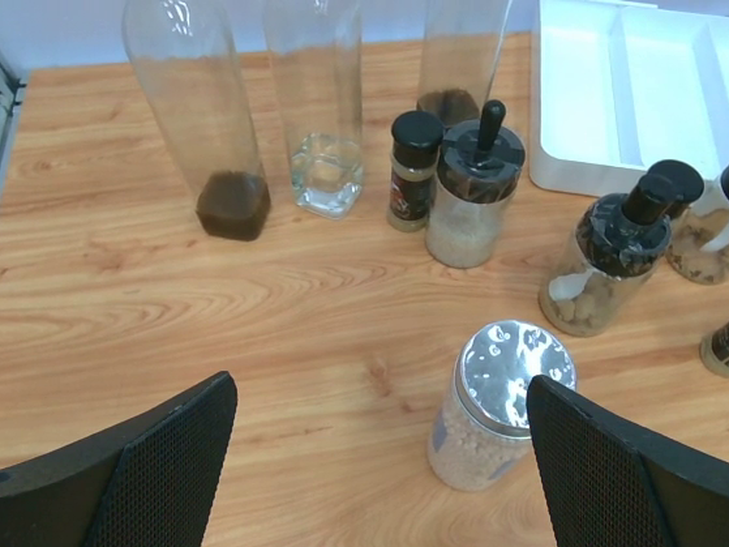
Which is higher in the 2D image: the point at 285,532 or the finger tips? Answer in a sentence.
The finger tips are higher in the 2D image.
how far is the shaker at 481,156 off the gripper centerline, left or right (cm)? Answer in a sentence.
The left-right offset of the shaker at 481,156 with respect to the end effector is 6.9 cm right.
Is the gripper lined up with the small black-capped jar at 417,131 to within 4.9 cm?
No.
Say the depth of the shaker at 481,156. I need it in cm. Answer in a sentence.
The image puts the shaker at 481,156 at a depth of 36.2 cm.
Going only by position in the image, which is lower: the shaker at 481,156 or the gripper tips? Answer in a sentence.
The gripper tips are lower in the image.
